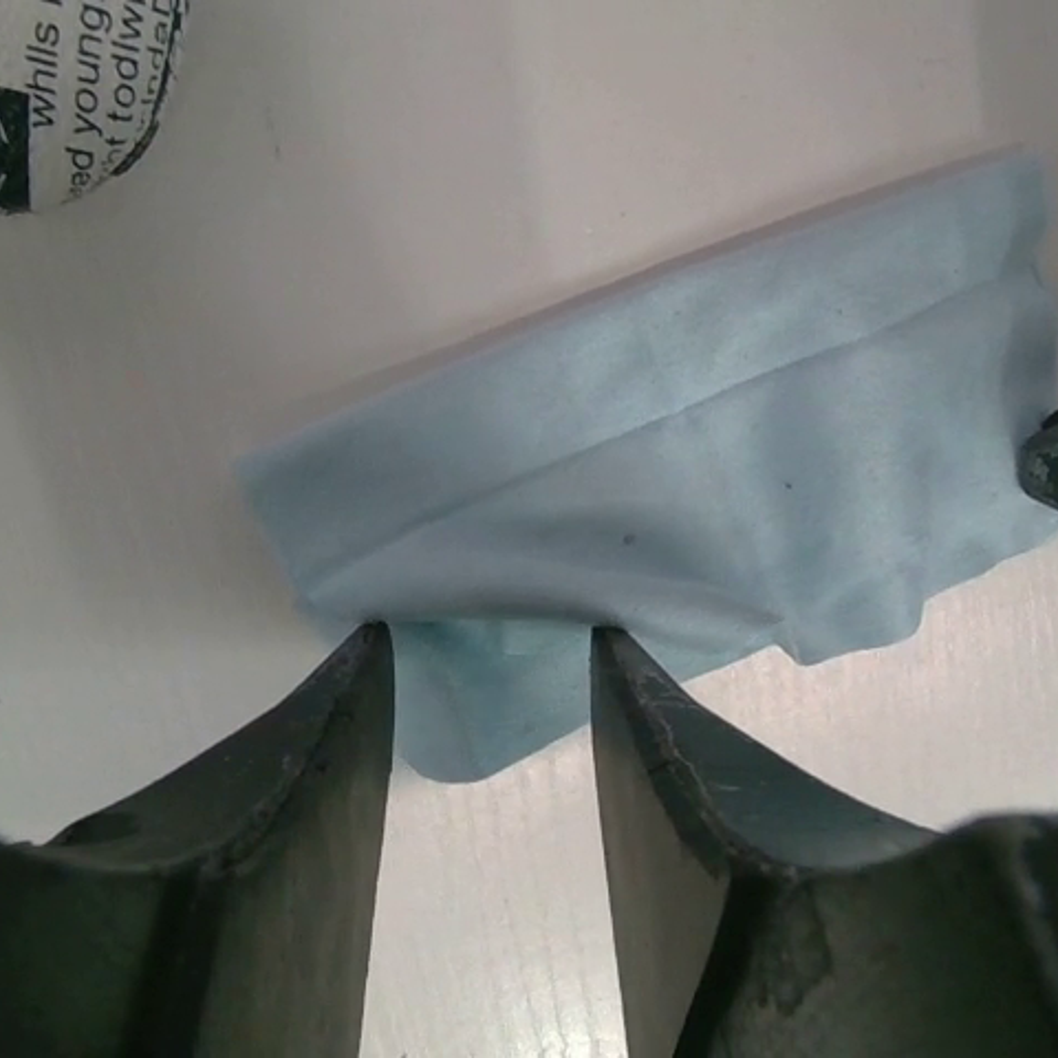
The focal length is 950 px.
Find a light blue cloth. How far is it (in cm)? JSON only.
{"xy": [699, 468], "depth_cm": 15.4}
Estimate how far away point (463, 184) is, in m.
0.144
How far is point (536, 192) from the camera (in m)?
0.145
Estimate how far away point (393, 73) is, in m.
0.139
